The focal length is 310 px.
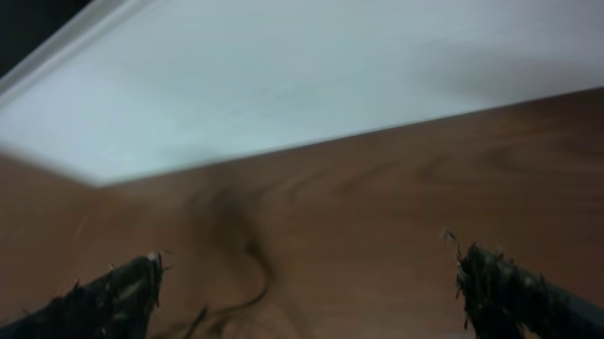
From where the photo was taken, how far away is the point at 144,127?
2.011 feet

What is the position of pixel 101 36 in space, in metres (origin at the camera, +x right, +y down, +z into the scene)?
(-0.262, -0.175, 0.401)

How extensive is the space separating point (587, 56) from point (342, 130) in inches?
12.87

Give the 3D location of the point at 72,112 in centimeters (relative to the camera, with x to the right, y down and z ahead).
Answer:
(-44.2, -10.8, 59.0)

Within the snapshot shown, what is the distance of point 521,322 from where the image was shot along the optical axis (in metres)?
0.07

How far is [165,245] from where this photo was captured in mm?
714

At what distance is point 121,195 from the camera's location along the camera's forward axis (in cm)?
92.5

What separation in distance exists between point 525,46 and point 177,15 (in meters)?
0.40

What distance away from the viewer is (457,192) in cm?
42.2

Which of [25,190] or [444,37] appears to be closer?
[444,37]

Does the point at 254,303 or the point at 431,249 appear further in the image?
the point at 254,303

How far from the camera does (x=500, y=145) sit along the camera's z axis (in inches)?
16.40

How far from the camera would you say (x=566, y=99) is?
0.40m

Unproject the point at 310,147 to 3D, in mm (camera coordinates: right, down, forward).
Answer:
(23, -40, 599)

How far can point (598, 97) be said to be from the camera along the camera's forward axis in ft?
1.25

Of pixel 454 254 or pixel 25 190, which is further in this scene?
pixel 25 190

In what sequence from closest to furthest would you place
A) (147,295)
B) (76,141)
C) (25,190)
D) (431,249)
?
1. (147,295)
2. (431,249)
3. (76,141)
4. (25,190)

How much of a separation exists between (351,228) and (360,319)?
0.13 metres

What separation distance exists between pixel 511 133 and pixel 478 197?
10.3cm

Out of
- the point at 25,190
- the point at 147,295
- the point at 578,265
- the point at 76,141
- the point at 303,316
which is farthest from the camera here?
the point at 25,190

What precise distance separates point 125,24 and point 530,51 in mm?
487

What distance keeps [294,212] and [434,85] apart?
1.004ft

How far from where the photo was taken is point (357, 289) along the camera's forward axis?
43.9 cm
